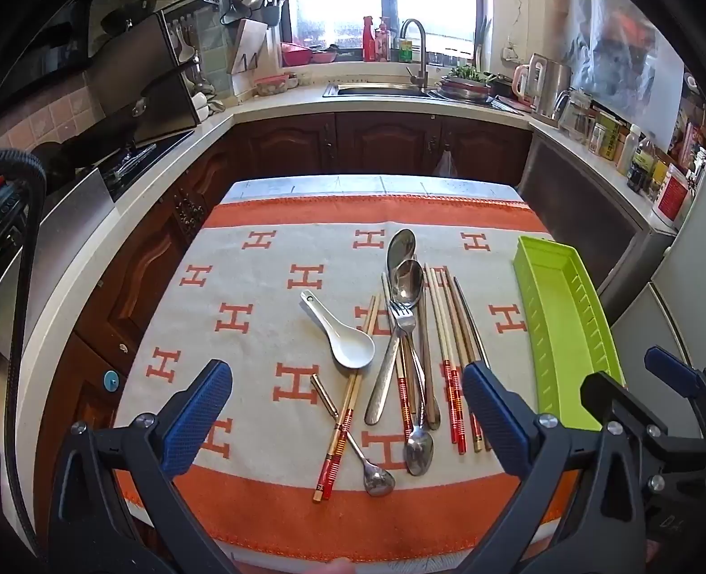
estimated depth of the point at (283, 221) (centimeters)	45.8
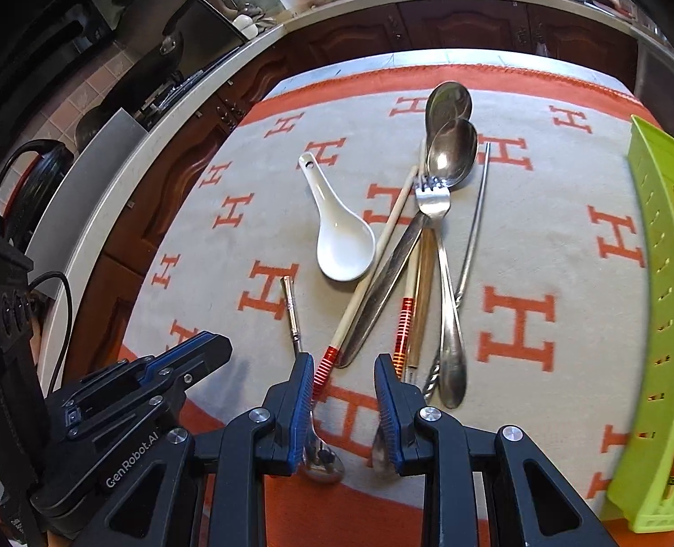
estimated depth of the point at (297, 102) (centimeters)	36.0
